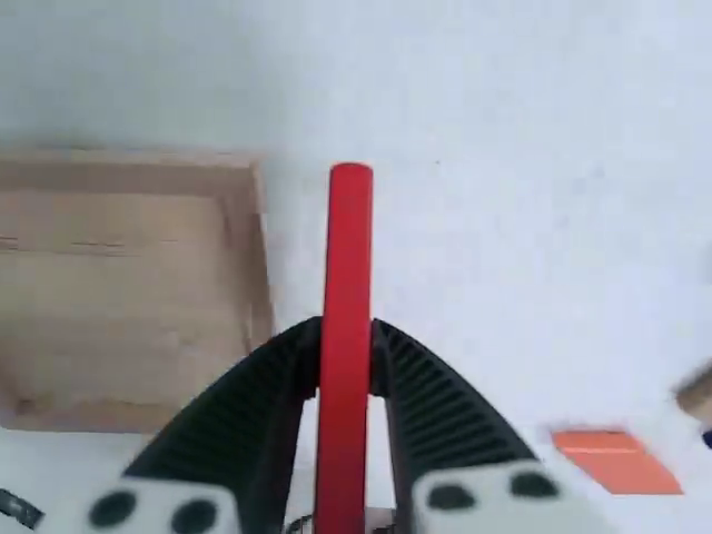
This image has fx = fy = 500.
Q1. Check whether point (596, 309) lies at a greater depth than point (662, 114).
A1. Yes

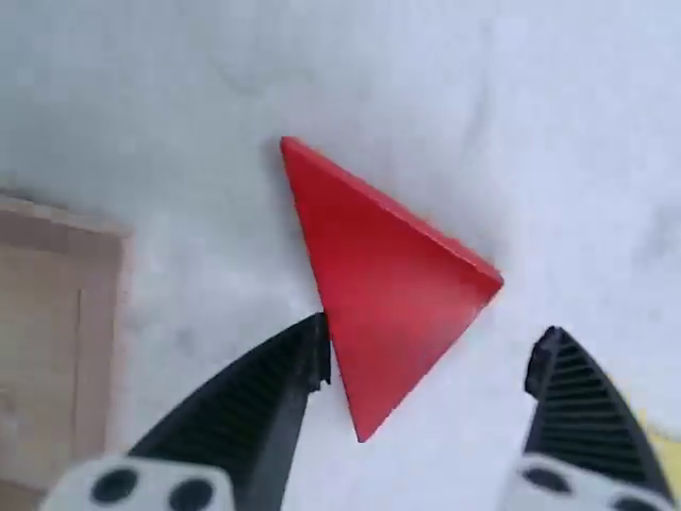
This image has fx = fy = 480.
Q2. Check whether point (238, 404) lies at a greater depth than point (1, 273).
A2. No

